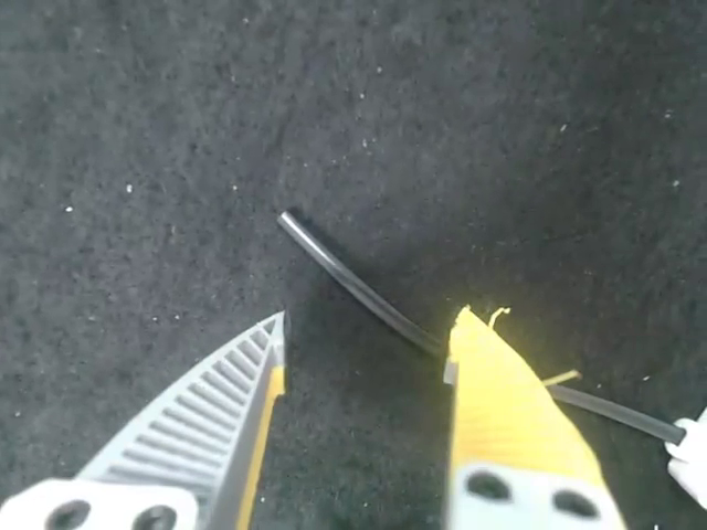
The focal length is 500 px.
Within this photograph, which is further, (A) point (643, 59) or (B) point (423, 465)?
(B) point (423, 465)

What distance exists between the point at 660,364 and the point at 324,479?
104 mm

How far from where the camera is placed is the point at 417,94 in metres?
0.130

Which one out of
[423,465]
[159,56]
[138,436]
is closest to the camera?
[138,436]

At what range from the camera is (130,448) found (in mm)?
85

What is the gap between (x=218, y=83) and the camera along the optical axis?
0.128 m

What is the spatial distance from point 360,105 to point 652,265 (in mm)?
92

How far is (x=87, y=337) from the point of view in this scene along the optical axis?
0.458ft

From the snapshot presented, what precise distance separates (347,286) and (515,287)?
0.154 ft

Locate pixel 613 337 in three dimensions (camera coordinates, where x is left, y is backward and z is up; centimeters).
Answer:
(-7.8, -14.4, -2.3)

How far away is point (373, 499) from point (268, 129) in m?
0.112

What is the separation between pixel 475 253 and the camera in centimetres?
13.8

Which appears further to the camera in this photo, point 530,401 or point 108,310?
point 108,310

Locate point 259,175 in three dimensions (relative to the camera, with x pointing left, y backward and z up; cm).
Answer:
(2.1, -13.2, 2.2)

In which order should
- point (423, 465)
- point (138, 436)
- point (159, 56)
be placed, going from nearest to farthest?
point (138, 436) < point (159, 56) < point (423, 465)

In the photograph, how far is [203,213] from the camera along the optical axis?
5.27 inches

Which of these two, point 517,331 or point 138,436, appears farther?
point 517,331

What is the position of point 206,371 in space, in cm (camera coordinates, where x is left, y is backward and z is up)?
(2.8, -10.4, -2.4)

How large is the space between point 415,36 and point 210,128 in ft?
0.187

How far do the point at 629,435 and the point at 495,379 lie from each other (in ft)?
0.258

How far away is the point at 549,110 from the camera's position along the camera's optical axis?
132 mm

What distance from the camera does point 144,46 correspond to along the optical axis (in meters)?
0.125

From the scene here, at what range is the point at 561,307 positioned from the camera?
0.142m
